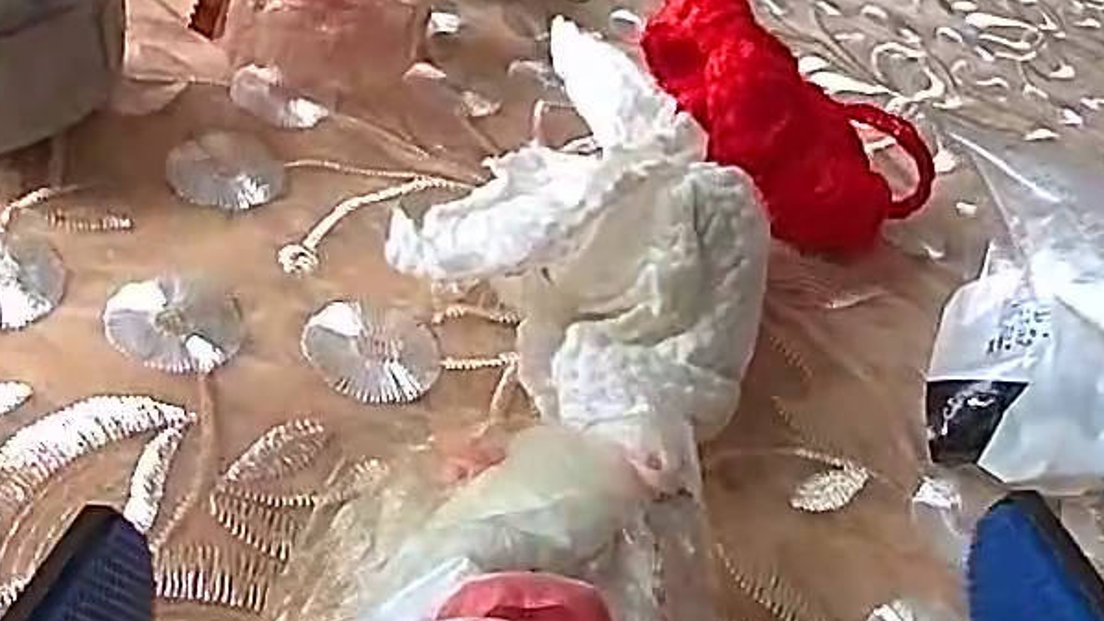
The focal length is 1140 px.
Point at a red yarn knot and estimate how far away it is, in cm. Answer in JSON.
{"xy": [763, 120], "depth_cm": 23.3}
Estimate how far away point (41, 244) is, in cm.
19.7
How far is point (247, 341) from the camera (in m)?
0.20
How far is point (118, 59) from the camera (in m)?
0.22
